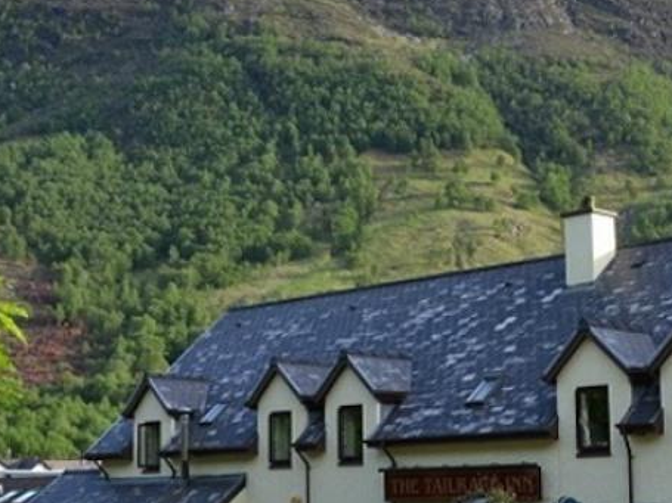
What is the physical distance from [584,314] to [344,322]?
9933 mm

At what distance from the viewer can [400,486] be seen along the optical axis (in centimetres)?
3505

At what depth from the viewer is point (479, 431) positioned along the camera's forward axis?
3340 cm

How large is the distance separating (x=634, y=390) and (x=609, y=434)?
1089mm

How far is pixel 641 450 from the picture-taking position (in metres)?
30.1

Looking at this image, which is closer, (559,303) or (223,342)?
(559,303)

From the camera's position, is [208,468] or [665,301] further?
[208,468]

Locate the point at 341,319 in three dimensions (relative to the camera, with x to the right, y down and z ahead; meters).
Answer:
(0.18, 1.99, 43.73)

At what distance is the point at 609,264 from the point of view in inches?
1455

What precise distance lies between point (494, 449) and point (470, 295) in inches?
285

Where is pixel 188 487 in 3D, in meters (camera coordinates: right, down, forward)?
(-4.06, 6.55, 41.78)

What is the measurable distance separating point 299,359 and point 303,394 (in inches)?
148

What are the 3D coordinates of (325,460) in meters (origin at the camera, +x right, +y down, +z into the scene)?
(-0.25, 5.30, 37.81)

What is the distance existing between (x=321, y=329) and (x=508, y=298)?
7.55 metres

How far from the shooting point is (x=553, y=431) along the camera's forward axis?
3175 cm

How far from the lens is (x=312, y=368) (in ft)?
131

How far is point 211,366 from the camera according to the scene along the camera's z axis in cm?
4621

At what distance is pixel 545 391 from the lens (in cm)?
3317

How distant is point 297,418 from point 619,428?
11.3 meters

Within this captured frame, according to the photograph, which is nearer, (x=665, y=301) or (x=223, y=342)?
(x=665, y=301)

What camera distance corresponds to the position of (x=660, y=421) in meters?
29.6
